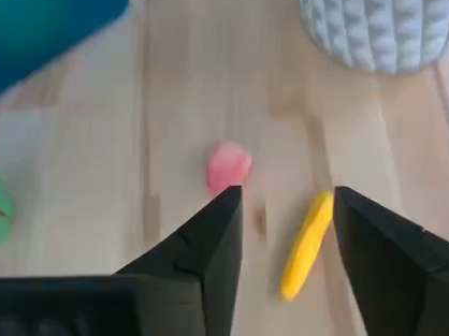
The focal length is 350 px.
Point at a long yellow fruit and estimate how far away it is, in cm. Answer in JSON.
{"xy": [309, 239], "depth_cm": 20.3}
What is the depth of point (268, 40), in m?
0.259
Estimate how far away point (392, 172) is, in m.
0.228
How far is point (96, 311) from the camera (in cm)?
3.5
